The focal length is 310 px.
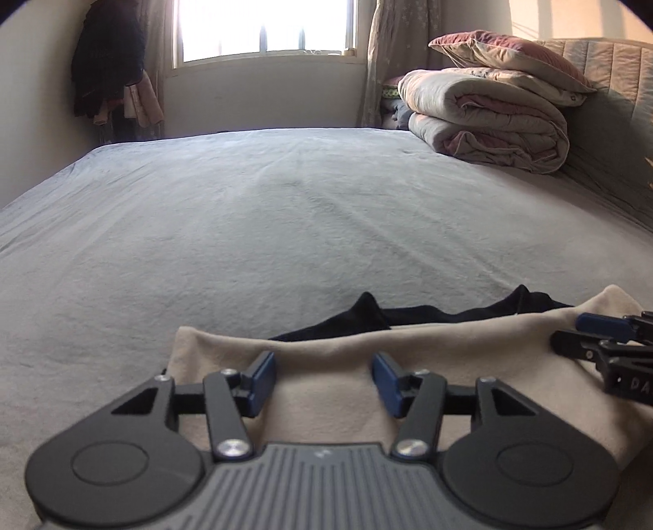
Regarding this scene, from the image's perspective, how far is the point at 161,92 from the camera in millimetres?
1702

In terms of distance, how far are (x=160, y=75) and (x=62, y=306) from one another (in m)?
2.309

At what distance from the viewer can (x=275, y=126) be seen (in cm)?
202.6

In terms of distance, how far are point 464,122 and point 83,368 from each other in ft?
3.125

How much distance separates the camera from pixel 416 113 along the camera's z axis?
1.074 meters

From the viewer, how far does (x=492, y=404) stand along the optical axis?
7.4 centimetres

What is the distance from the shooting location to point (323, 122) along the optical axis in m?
2.047

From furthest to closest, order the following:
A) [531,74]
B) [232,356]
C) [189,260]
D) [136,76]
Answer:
[136,76] → [531,74] → [189,260] → [232,356]

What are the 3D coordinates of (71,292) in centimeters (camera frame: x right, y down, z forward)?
(-25.3, 0.5, 23.3)

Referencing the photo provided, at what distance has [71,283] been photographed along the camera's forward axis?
0.803 feet

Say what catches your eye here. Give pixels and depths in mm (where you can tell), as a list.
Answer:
- rolled quilt (489, 122): 695 mm
- beige garment (335, 400): 148 mm
- pillow (509, 51)

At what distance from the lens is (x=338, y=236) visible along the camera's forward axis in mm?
323

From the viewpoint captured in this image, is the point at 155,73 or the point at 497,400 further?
the point at 155,73

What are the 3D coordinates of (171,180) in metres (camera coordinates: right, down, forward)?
(-0.300, -0.214, 0.533)

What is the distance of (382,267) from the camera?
0.902 feet

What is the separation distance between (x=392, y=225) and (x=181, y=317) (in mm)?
254

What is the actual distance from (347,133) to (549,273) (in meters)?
0.927

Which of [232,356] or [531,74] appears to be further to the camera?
[531,74]
